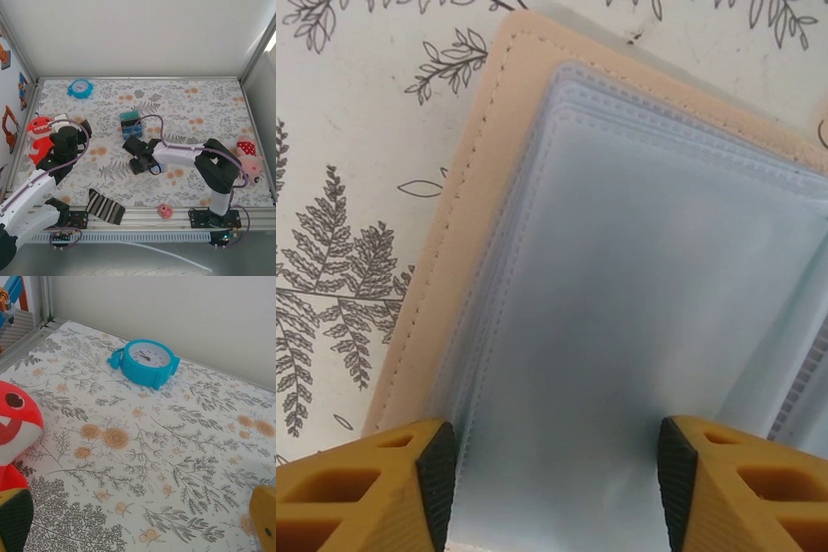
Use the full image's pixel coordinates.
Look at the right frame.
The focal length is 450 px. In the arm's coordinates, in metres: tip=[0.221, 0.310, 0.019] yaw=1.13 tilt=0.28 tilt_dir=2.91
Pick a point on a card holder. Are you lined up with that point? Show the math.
Card holder: pixel (647, 265)
Spot straight below the gripper: (558, 434)
Gap right in the picture ≈ 0.017 m
Gap up in the picture ≈ 0.037 m
Picture right, in the arm's axes = (cos(yaw), sin(yaw)) = (cos(1.13), sin(1.13)) = (0.427, 0.904)
Picture up, in the arm's axes = (-sin(yaw), cos(yaw)) = (-0.904, 0.427)
Move = gap right * picture right + gap up * picture up = 0.017 * (0.427, 0.904) + 0.037 * (-0.904, 0.427) = (-0.026, 0.031) m
Goal = tip + move = (0.221, 0.310) + (-0.026, 0.031) = (0.195, 0.341) m
Length of the move = sqrt((-0.026)^2 + 0.031^2) = 0.040 m
Lined up (within 0.02 m)? 0.040 >= 0.02, so no
